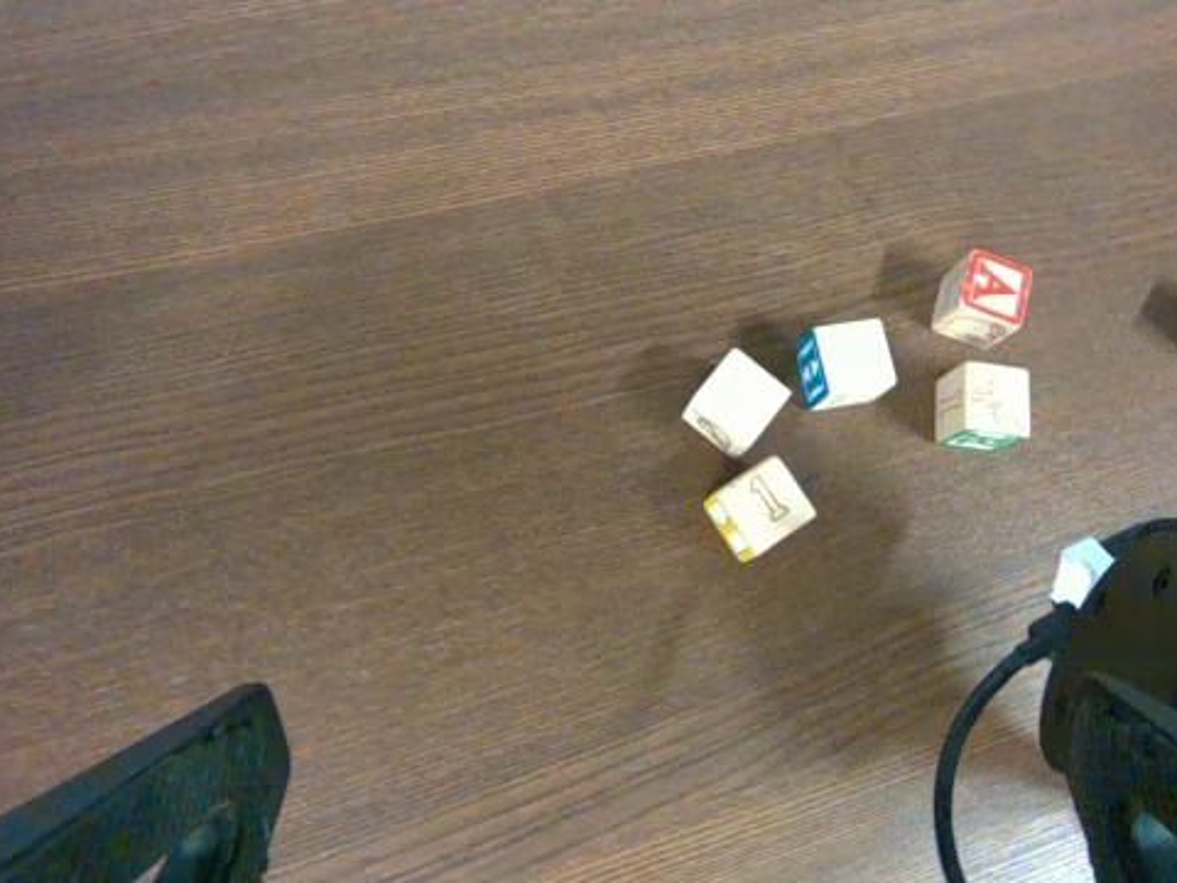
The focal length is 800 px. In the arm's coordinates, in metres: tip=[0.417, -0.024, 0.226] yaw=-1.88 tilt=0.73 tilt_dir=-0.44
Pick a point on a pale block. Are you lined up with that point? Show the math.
Pale block: pixel (758, 506)
Where the gripper would land, going straight down: (606, 677)
Offset right in the image ≈ 0.056 m
Offset up in the image ≈ 0.066 m
Image right, in the arm's axes = (cos(yaw), sin(yaw)) = (cos(-1.88), sin(-1.88)) = (-0.304, -0.953)
Image up, in the arm's axes = (-sin(yaw), cos(yaw)) = (0.953, -0.304)
Move = offset right × image right + offset up × image up = 0.056 × (-0.304, -0.953) + 0.066 × (0.953, -0.304) = (0.046, -0.073) m
New position = tip + move = (0.417, -0.024) + (0.046, -0.073) = (0.463, -0.097) m
Length of the move = √(0.046² + (-0.073)²) = 0.086 m
Lined up (within 0.02 m)? 0.086 ≥ 0.02, so no
